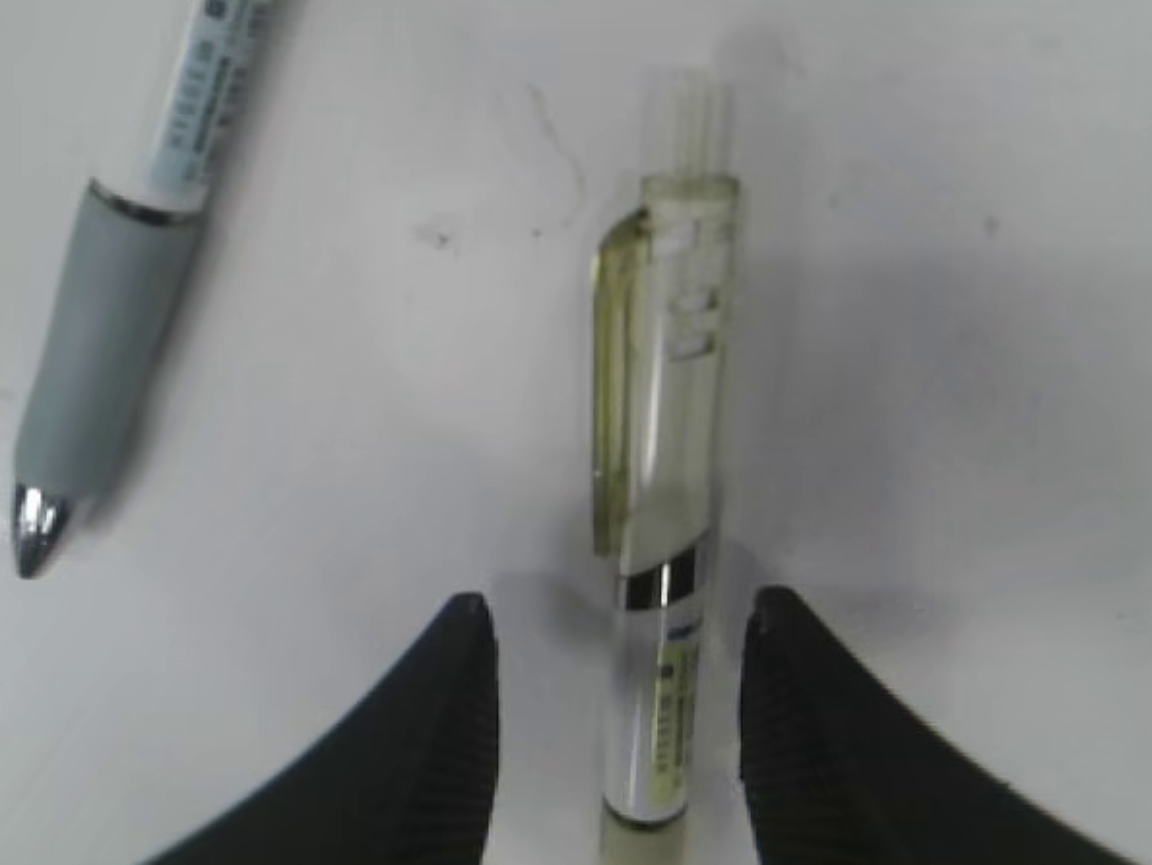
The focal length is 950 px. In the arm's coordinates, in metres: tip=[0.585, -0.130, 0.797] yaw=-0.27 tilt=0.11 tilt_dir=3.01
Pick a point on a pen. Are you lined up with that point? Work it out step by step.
Pen: at (136, 237)
Where the gripper would land: (614, 617)
Error right in the image ≈ -0.054 m
Error up in the image ≈ 0.047 m
Image right, in the arm's axes = (cos(yaw), sin(yaw)) = (cos(-0.27), sin(-0.27)) = (0.964, -0.267)
Image up, in the arm's axes = (-sin(yaw), cos(yaw)) = (0.267, 0.964)
Move = error right × image right + error up × image up = -0.054 × (0.964, -0.267) + 0.047 × (0.267, 0.964) = (-0.040, 0.060) m
Goal = tip + move = (0.585, -0.130) + (-0.040, 0.060) = (0.545, -0.070) m
Distance to move = √((-0.040)² + 0.060²) = 0.072 m
Lined up (within 0.02 m)? 0.072 ≥ 0.02, so no
